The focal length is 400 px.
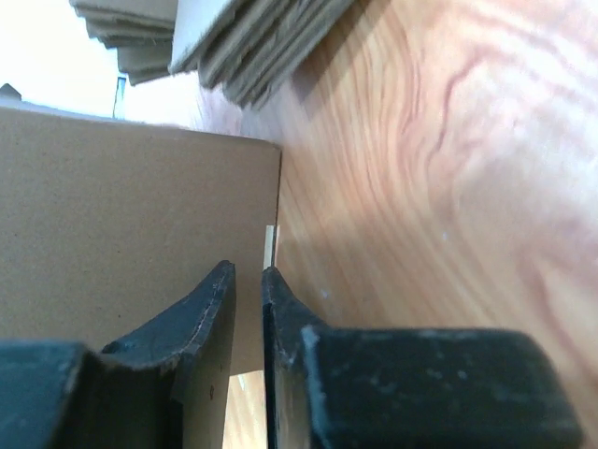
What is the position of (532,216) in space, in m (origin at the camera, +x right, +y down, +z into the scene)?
(0.043, -0.002, 0.079)

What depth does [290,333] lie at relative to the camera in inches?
3.20

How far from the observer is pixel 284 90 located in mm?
162

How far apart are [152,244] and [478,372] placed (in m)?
0.118

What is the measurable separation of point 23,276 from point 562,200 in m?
0.133

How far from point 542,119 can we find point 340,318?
0.250 ft

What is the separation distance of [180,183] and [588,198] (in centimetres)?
11.1

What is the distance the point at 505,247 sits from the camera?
8.3 cm

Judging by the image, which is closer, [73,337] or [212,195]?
[73,337]

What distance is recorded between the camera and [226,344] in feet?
0.397

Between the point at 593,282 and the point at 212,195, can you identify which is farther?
the point at 212,195

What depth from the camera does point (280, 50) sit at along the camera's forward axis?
122mm

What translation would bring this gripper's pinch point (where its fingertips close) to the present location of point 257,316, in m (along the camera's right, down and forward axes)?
(0.002, 0.021, 0.017)

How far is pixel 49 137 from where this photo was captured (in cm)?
11.0

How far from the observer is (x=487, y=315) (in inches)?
3.37

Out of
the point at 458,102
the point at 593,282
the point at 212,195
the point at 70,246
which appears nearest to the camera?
the point at 593,282

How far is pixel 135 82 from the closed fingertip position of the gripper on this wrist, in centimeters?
10.3

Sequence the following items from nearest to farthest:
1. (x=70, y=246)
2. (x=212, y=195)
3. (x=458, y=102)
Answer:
(x=458, y=102)
(x=70, y=246)
(x=212, y=195)

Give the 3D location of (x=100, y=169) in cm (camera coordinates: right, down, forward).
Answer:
(-6.2, -1.7, 11.9)

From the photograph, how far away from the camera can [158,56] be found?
0.173m

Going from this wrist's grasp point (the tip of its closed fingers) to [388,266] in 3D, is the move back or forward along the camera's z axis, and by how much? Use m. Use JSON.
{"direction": "back", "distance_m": 0.038}

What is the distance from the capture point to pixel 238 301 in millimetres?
161

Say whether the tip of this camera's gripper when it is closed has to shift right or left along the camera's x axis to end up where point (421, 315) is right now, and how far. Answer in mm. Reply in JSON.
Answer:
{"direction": "right", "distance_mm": 49}

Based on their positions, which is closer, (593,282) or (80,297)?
(593,282)

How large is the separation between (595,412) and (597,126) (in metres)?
0.047

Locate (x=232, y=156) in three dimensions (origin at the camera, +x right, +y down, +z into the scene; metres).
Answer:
(-0.025, -0.025, 0.148)

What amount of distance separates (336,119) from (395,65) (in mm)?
27
